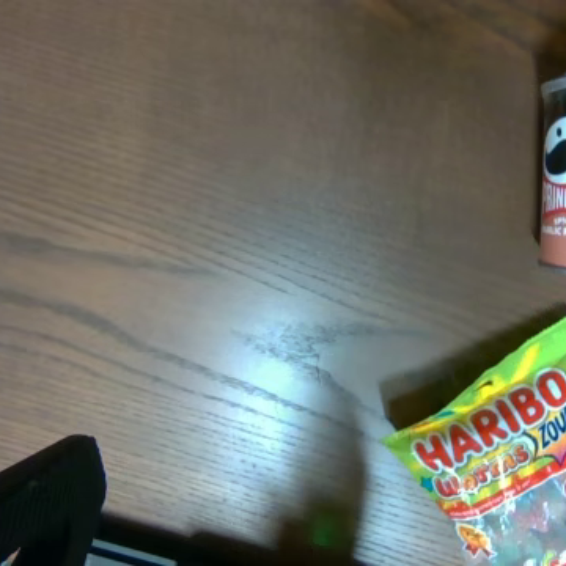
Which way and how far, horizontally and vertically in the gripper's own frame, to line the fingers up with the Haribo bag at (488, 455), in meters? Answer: It's 0.100 meters right and 0.169 meters down in the gripper's frame.
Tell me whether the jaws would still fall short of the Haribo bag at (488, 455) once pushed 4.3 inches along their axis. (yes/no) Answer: yes
